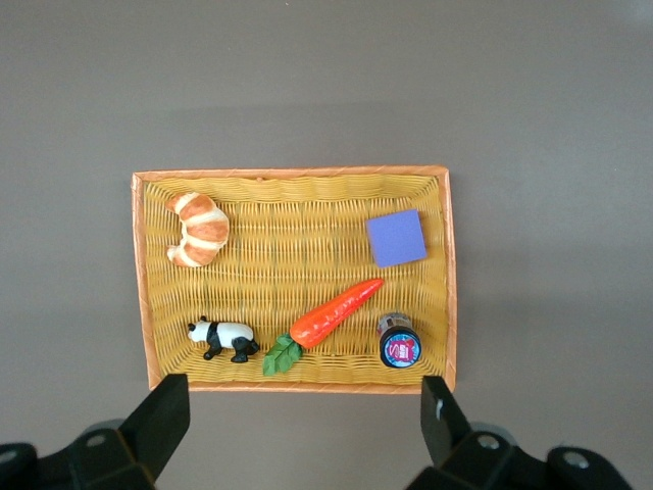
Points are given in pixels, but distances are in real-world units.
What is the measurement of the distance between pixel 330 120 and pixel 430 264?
0.774ft

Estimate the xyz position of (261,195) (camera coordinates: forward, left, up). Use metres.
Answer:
(0.530, 0.091, 0.072)

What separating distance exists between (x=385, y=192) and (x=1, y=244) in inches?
22.01

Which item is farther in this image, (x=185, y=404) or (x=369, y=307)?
(x=369, y=307)

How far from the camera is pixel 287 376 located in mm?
518

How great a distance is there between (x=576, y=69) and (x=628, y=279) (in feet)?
0.954

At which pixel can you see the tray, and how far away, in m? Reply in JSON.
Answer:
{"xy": [297, 174], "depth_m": 0.484}

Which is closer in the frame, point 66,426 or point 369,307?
point 369,307

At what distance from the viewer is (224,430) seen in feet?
1.900

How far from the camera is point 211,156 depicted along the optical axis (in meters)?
0.550

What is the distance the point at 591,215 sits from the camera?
20.96 inches

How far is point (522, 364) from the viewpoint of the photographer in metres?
0.552

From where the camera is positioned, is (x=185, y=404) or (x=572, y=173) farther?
(x=572, y=173)

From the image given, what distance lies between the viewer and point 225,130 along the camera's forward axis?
547 mm

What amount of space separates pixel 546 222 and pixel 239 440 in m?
0.536

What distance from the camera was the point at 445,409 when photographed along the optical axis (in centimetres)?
12.3

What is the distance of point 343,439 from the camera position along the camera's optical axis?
0.572 metres

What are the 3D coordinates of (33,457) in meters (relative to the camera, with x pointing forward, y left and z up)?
(0.099, 0.075, -0.053)
